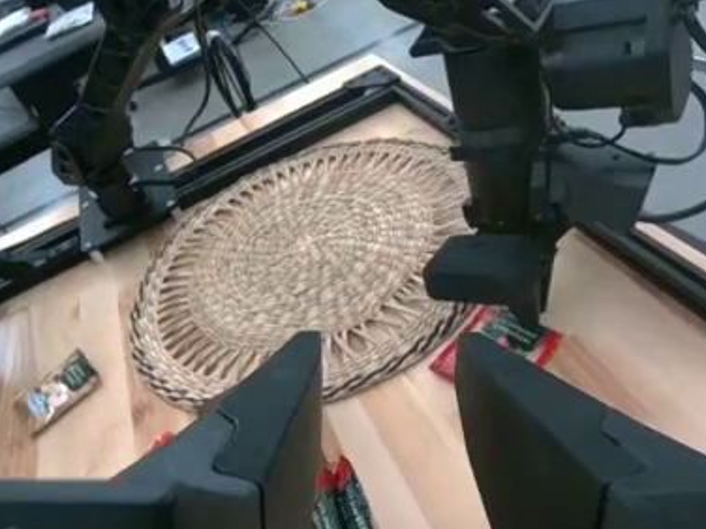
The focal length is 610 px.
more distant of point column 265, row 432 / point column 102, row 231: Point column 102, row 231
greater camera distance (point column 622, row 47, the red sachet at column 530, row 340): The red sachet at column 530, row 340
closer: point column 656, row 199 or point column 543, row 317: Point column 543, row 317
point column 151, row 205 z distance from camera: 72.1 cm
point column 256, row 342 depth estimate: 52.3 cm
